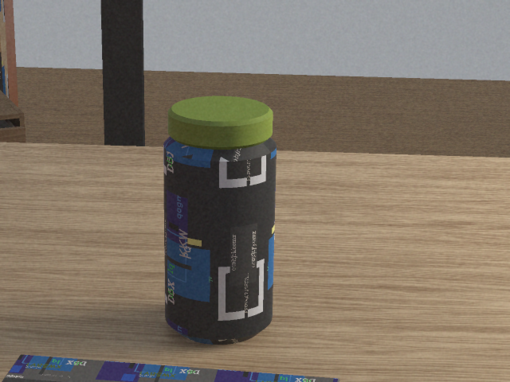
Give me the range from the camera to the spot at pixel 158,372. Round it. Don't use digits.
Fifty-two centimetres.
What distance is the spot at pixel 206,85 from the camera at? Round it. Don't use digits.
Four hundred seventy-six centimetres.
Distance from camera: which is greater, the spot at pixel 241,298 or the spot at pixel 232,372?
The spot at pixel 241,298.
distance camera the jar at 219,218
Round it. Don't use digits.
Sixty centimetres.
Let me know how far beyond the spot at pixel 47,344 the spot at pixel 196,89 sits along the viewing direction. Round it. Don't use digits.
Four hundred seven centimetres.
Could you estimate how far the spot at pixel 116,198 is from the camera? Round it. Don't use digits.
Eighty-five centimetres.
